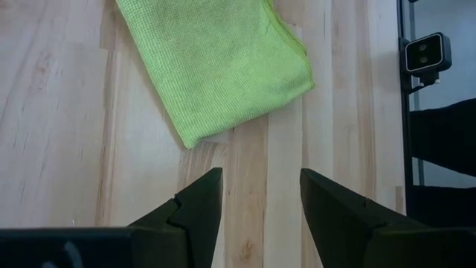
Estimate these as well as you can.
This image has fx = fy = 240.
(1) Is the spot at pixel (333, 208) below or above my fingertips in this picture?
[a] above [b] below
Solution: b
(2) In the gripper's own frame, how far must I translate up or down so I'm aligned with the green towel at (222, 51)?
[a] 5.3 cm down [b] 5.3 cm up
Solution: b
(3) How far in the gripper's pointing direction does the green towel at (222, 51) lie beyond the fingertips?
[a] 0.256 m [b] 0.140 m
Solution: b
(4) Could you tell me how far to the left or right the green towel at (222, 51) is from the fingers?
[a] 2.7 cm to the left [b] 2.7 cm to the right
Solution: a
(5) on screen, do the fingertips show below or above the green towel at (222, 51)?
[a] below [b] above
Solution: a
